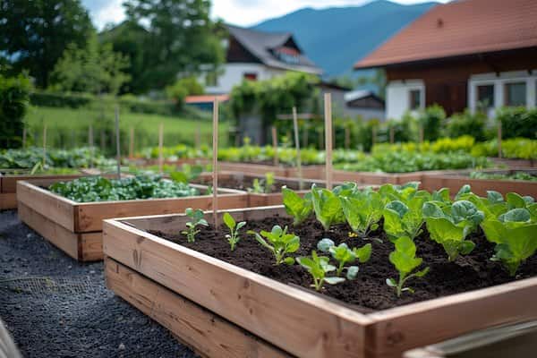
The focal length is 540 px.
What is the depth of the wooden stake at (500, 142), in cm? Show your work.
Edge pixels: (499, 120), (499, 159)
Real size ≈ 36.4 cm
Size in pixels = 159 - 120 = 39 px
Depth = focal length * real size / size in pixels = 540 * 36.4 / 39 = 504.0 cm
